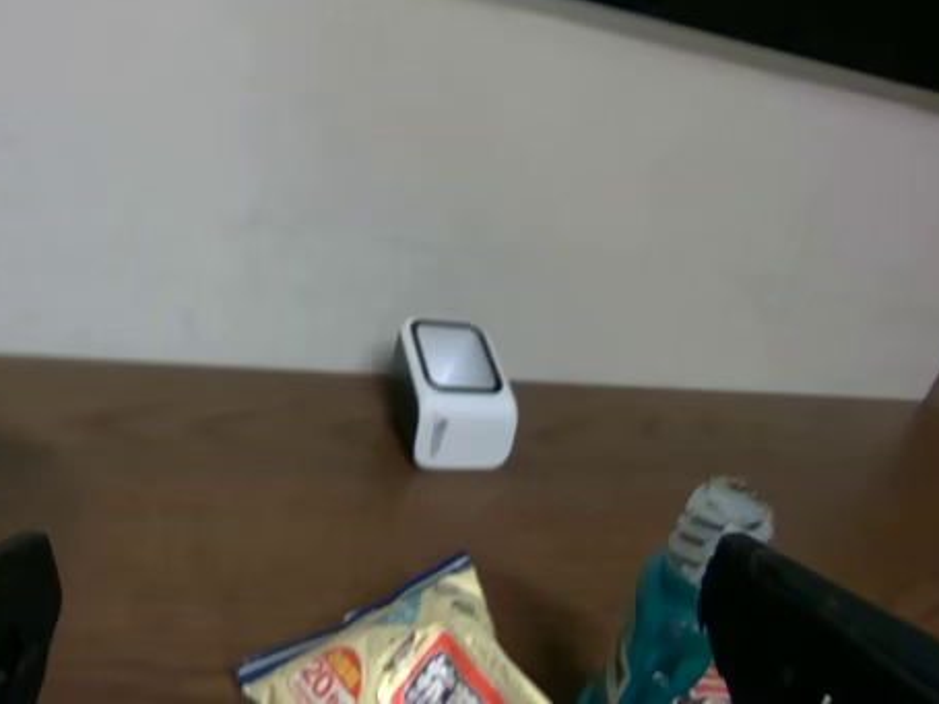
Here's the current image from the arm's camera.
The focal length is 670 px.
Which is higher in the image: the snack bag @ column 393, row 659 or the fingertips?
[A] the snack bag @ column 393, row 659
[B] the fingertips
[B] the fingertips
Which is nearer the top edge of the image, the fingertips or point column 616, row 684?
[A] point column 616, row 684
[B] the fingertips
[B] the fingertips
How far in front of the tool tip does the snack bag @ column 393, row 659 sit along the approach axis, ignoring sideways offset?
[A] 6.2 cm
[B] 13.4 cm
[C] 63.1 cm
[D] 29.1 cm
[B] 13.4 cm
